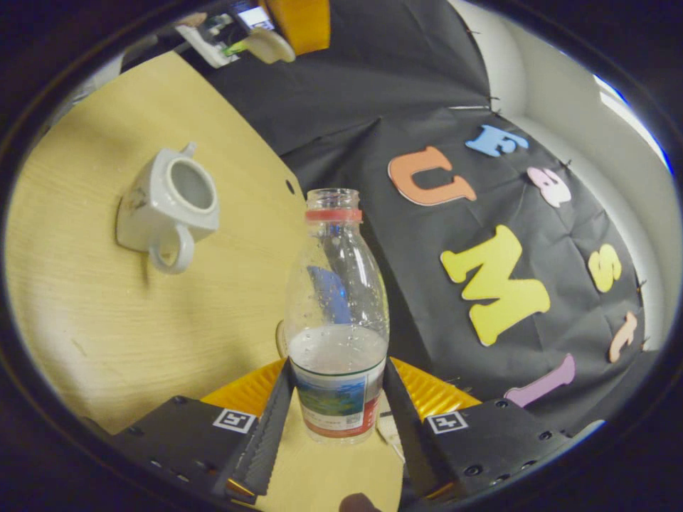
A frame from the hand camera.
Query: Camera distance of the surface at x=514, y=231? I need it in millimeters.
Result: approximately 676mm
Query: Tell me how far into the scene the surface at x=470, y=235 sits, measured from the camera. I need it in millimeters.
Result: approximately 714mm
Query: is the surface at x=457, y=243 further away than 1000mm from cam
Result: no
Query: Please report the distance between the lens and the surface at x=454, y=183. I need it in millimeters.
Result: approximately 820mm
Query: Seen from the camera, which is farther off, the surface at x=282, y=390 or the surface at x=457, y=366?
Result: the surface at x=457, y=366
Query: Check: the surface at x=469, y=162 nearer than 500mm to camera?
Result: no
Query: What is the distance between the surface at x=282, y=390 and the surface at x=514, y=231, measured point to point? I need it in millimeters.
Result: approximately 917mm
